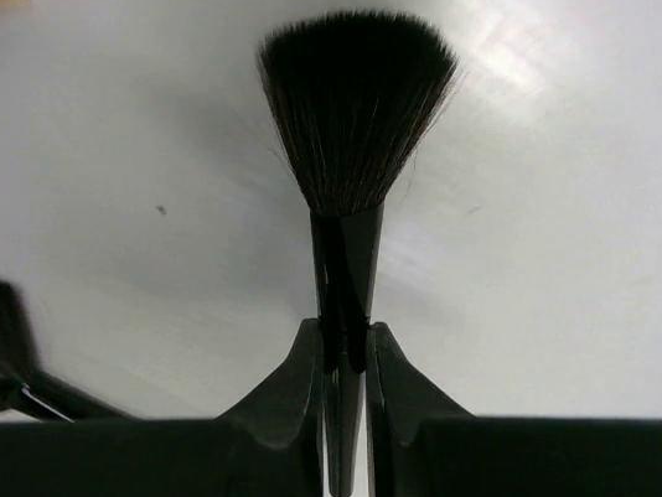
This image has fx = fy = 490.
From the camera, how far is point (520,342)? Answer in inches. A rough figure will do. 8 in
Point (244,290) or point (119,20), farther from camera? point (244,290)
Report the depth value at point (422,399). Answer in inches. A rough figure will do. 3 in
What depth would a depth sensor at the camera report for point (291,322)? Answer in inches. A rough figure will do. 7 in
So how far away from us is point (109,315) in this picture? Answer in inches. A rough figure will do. 7 in
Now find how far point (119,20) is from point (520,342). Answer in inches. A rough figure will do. 7 in
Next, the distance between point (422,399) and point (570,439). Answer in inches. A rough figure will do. 2 in
